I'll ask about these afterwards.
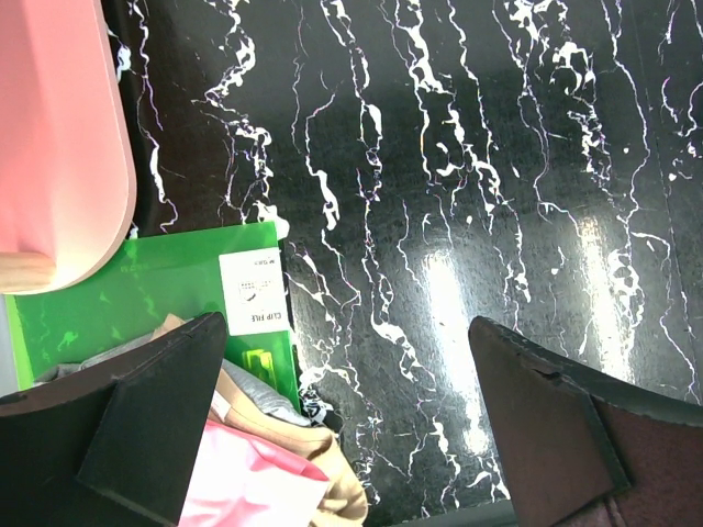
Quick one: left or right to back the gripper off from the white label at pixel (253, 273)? Right.
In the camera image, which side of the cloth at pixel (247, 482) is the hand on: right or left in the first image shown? Right.
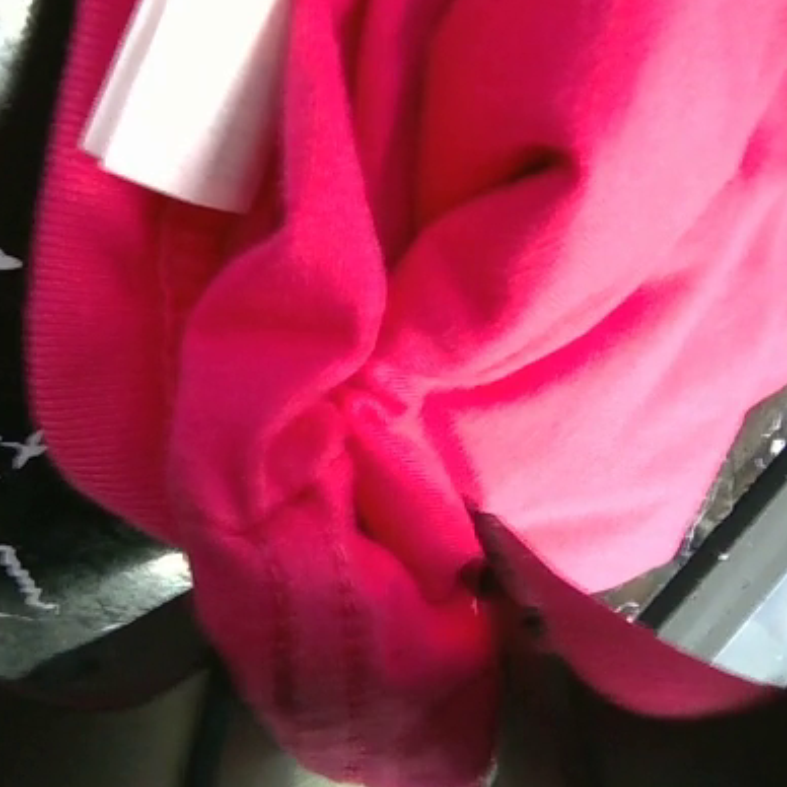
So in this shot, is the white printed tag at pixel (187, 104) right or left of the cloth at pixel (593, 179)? Left.
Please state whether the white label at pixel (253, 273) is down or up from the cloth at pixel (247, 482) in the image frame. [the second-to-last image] Up.
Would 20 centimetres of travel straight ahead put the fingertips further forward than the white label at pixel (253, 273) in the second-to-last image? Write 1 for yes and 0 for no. 1
